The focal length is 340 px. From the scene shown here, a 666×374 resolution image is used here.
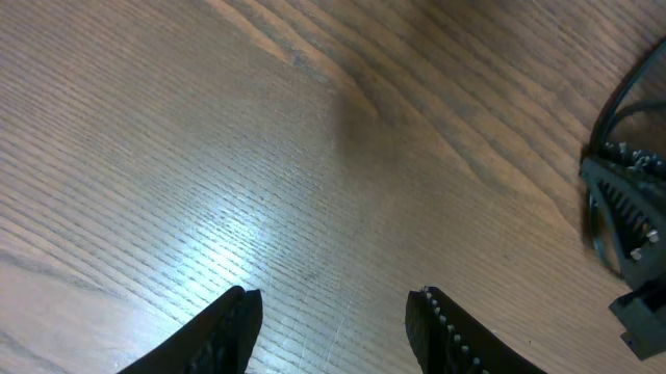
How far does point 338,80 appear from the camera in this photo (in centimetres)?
20.2

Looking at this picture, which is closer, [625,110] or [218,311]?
[218,311]

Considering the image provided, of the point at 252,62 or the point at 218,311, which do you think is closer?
the point at 218,311

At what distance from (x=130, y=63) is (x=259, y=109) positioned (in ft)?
0.26

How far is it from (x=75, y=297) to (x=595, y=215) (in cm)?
34.5

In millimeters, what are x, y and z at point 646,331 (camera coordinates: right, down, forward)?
(153, 71, 165)

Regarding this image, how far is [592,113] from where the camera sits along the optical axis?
0.701ft

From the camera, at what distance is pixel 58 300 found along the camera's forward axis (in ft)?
0.70

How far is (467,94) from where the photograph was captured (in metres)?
0.21

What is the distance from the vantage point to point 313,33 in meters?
0.20

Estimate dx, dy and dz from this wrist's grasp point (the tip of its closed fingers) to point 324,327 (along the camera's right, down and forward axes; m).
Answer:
(-0.007, 0.061, 0.132)

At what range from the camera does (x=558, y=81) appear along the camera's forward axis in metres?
0.21

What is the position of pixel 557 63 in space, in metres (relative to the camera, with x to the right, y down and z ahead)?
(0.137, -0.077, 0.207)

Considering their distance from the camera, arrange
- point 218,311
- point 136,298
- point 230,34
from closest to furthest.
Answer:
point 218,311, point 230,34, point 136,298

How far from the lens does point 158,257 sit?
213 millimetres

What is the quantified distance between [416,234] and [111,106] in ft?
0.66

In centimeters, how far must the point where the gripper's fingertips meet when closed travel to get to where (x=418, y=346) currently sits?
2.7

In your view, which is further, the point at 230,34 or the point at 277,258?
the point at 277,258

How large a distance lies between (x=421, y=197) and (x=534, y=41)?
11.7cm

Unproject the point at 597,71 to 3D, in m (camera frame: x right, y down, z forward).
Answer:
(0.164, -0.073, 0.209)

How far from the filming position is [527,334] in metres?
0.24

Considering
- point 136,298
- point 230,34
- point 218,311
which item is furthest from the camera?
point 136,298

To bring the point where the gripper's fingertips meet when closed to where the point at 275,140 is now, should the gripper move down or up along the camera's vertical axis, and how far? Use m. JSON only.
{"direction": "up", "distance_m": 0.062}

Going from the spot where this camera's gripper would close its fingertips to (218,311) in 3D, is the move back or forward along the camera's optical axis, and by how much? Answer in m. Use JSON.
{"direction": "back", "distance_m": 0.018}

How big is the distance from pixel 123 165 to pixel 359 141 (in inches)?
5.67

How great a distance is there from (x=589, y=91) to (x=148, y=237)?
0.960 ft

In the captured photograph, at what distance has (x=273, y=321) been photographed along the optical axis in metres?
0.22
